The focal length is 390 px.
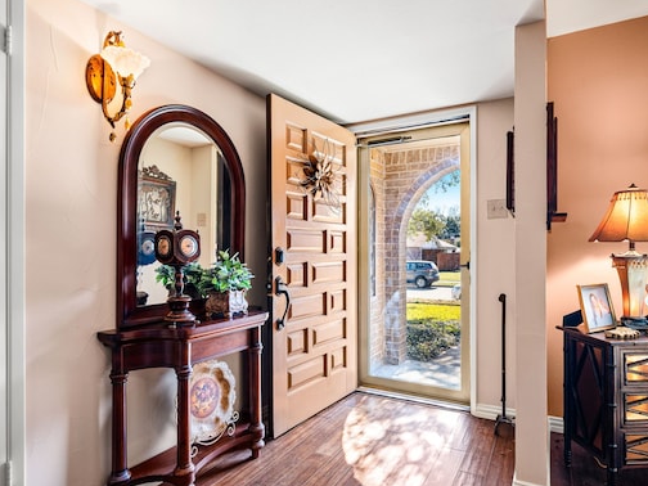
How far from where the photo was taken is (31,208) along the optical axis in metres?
1.65

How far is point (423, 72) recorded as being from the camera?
241 centimetres

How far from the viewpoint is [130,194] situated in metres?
1.99

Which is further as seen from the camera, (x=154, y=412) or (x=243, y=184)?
(x=243, y=184)

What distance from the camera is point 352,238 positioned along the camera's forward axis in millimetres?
3343

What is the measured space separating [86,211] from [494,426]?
2.79 metres

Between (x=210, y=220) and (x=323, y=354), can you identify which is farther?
(x=323, y=354)

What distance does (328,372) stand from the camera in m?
3.03

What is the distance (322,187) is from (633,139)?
2.02m

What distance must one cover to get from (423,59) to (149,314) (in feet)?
6.74

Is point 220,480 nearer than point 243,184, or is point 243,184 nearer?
point 220,480

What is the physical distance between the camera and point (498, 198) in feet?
9.22

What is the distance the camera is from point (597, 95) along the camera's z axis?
7.88ft

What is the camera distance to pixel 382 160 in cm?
345

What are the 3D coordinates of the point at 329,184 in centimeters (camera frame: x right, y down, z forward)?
(5, -45, 304)

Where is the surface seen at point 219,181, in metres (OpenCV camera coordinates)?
(-0.64, -0.37, 2.46)

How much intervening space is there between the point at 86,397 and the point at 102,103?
134 cm

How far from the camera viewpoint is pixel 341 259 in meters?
3.19

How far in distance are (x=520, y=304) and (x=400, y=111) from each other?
1851 mm

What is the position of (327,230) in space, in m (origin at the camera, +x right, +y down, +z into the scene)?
(0.03, -0.09, 3.05)

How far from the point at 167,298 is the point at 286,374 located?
3.31 feet
